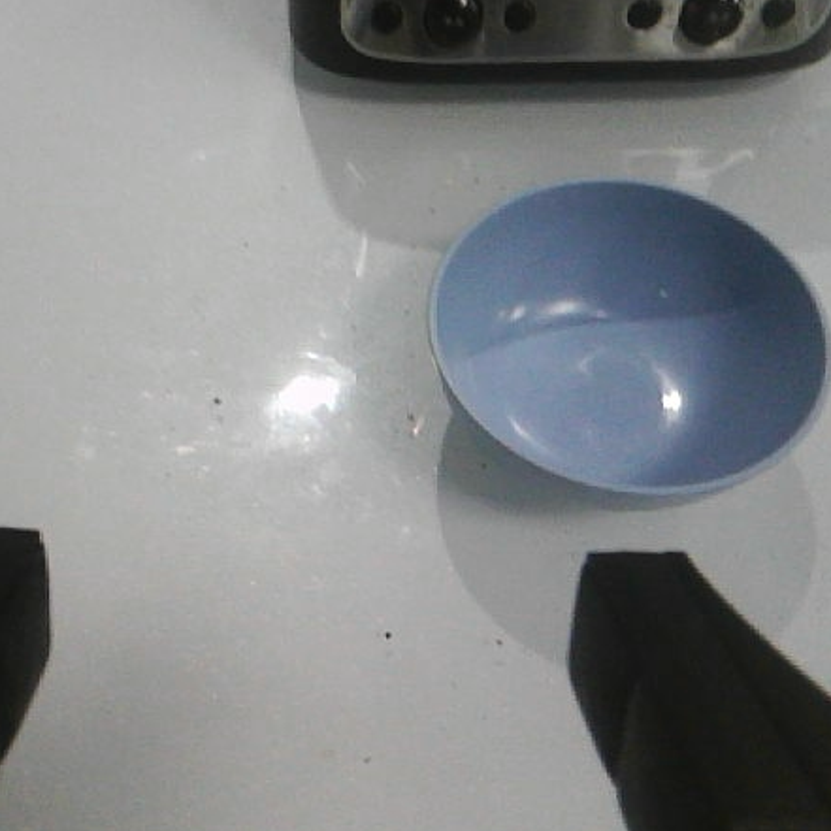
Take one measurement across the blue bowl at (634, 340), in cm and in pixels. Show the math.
Actual size ~ 13.2 cm
Edge pixels: (438, 273), (820, 401)
Size in pixels = sqrt((820 - 438)**2 + (401 - 273)**2) = 403 px
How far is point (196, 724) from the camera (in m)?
0.307
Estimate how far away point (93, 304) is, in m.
0.400
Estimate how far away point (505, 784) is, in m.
0.294
